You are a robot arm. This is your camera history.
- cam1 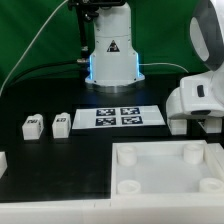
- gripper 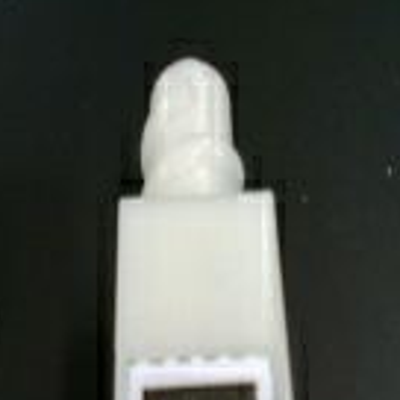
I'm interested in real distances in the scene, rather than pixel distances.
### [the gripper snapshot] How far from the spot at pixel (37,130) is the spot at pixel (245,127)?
Approximately 6.0 cm.

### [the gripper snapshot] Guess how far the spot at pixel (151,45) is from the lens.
The spot at pixel (151,45) sits about 14.3 cm away.

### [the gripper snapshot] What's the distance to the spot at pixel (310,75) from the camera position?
14.1 cm or so.

